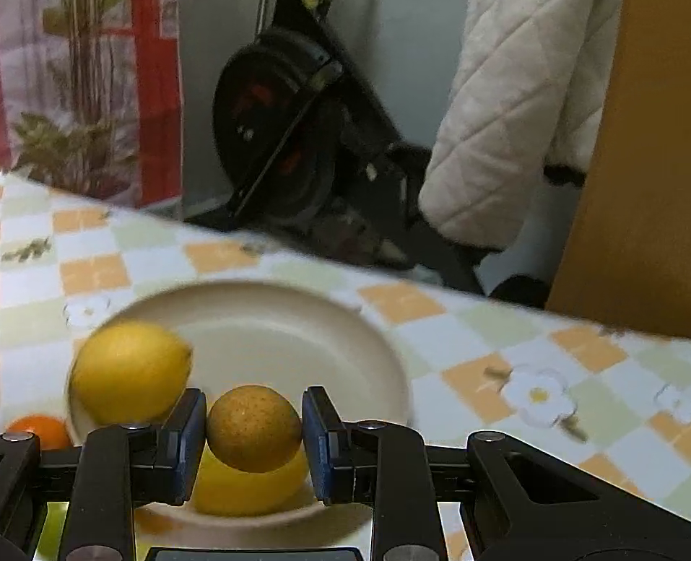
<question>Is the point at (202, 192) or is the point at (336, 158) the farther one from the camera?</question>
<answer>point at (202, 192)</answer>
<question>From the viewpoint of this shot, is the point at (335, 485) under 40 mm away?</question>
<answer>no</answer>
<question>Tell me which of the point at (289, 186) and the point at (105, 219) is more distant from the lens.</question>
<answer>point at (289, 186)</answer>
<question>The point at (606, 467) — depth? In mm, please.</question>
<answer>295</answer>
<question>Between the point at (289, 186) and the point at (336, 158), how far is it? In mm, please.</question>
<answer>175</answer>
<question>What is the distance between the camera and the point at (0, 193)? In mm, please.</question>
<answer>516</answer>
<question>Distance of the point at (105, 219) relative to the point at (202, 192)? In mm, please.</question>
<answer>1090</answer>
